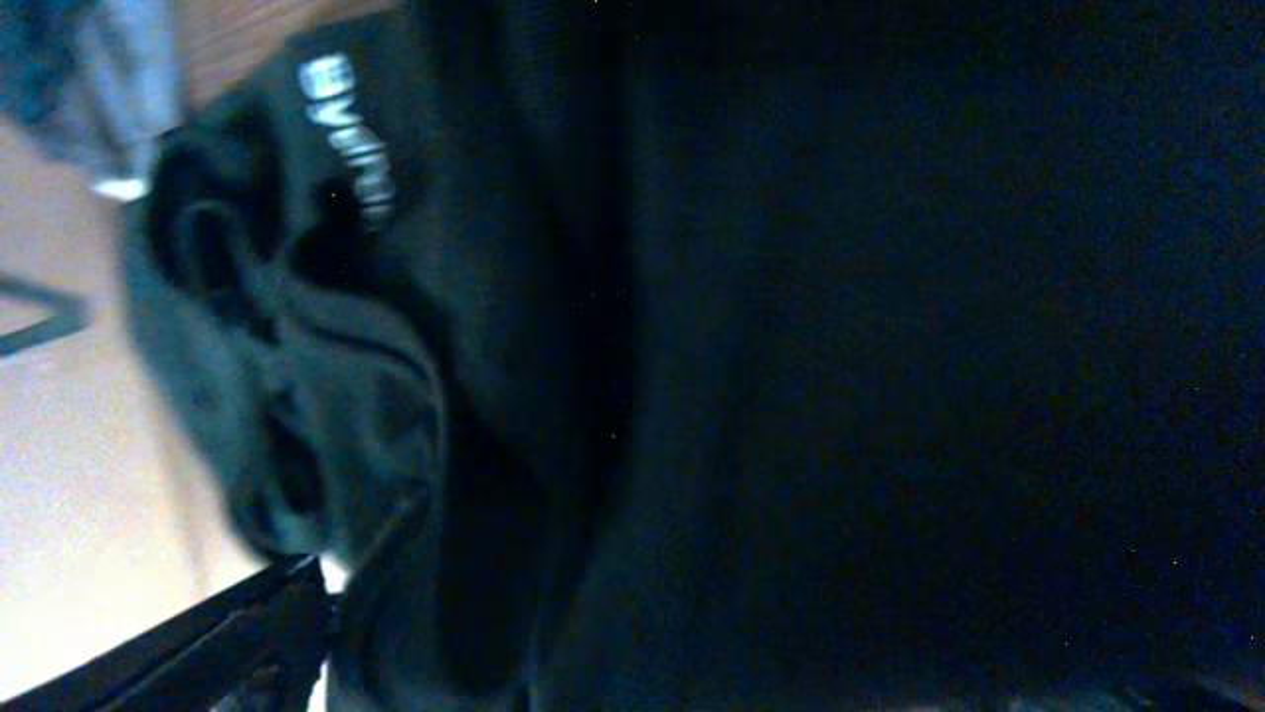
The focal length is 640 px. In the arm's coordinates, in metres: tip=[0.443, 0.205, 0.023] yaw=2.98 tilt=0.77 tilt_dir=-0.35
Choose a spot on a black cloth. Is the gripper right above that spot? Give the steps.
Black cloth: pixel (858, 234)
Spot straight below the gripper: (753, 505)
Gap right in the image ≈ 0.008 m
Gap up in the image ≈ 0.049 m
Image right, in the arm's axes = (cos(yaw), sin(yaw)) = (cos(2.98), sin(2.98)) = (-0.987, 0.161)
Image up, in the arm's axes = (-sin(yaw), cos(yaw)) = (-0.161, -0.987)
Move = gap right × image right + gap up × image up = 0.008 × (-0.987, 0.161) + 0.049 × (-0.161, -0.987) = (-0.016, -0.047) m
Target = tip + move = (0.443, 0.205) + (-0.016, -0.047) = (0.427, 0.158) m
Length of the move = √((-0.016)² + (-0.047)²) = 0.050 m
Lined up (within 0.02 m)? 0.050 ≥ 0.02, so no
